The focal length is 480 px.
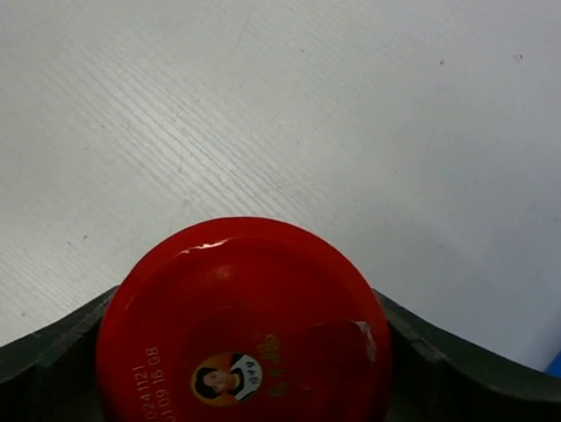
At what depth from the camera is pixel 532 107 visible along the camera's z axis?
0.823ft

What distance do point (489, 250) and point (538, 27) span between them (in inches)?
4.58

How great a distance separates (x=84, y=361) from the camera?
10.2cm

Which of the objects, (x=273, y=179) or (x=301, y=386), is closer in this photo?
(x=301, y=386)

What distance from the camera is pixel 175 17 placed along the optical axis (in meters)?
0.239

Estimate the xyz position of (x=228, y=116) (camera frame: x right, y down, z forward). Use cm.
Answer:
(-2.6, -4.7, 23.8)

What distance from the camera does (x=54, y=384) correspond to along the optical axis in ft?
0.284

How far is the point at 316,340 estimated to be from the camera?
0.100 metres

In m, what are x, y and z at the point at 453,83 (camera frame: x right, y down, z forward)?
(0.087, -0.064, 0.248)

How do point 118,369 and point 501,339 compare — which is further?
point 501,339

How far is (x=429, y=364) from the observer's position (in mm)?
89

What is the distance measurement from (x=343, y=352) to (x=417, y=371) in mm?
15

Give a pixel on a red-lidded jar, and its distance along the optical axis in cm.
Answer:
(243, 358), 10.0 cm

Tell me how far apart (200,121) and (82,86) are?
0.205ft

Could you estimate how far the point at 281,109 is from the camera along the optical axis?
241mm

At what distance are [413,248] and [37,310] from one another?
18.9cm

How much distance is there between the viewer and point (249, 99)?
24.0cm

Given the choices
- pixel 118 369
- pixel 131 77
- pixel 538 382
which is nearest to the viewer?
pixel 538 382
